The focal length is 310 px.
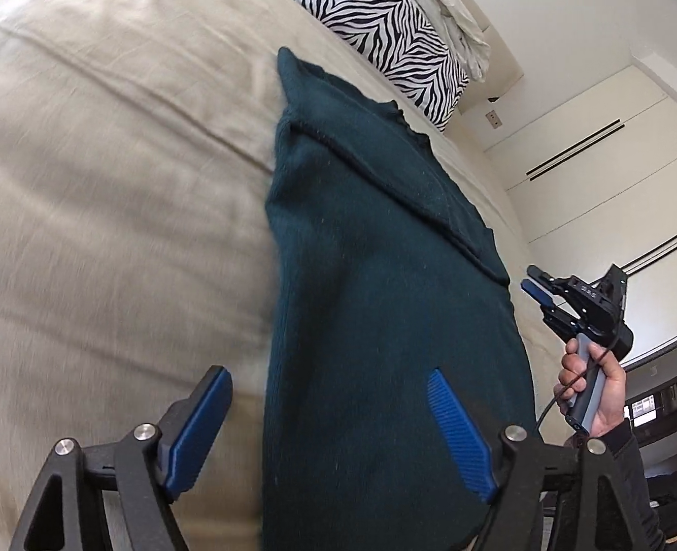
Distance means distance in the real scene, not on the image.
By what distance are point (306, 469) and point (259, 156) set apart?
0.18 m

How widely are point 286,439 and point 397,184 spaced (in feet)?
0.88

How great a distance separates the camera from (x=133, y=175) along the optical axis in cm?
11.5

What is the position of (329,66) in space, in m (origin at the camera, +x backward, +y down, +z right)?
(-0.384, -0.307, -0.010)

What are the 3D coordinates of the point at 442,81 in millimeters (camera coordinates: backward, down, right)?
(-757, -577, 311)

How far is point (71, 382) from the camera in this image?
0.231 ft

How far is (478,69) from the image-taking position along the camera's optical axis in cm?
86.4

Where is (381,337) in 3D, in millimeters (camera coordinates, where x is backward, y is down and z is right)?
(-198, 40, 28)

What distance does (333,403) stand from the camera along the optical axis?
0.488ft

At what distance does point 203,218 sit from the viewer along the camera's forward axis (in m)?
0.14

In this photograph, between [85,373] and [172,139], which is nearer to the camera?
[85,373]

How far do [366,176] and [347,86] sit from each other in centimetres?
17.1

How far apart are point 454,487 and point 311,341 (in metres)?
0.16

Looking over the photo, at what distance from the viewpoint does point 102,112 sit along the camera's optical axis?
0.11 m

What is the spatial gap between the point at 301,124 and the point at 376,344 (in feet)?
0.57

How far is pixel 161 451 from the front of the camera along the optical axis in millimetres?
59

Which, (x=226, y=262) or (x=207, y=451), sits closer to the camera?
(x=207, y=451)

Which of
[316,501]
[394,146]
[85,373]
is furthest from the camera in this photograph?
[394,146]

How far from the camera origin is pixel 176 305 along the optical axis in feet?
0.37

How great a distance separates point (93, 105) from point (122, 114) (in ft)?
0.06

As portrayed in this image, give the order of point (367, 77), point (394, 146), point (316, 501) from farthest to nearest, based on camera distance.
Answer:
1. point (367, 77)
2. point (394, 146)
3. point (316, 501)

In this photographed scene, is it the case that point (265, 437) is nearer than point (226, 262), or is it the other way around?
point (265, 437)

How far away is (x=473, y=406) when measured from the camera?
81 millimetres
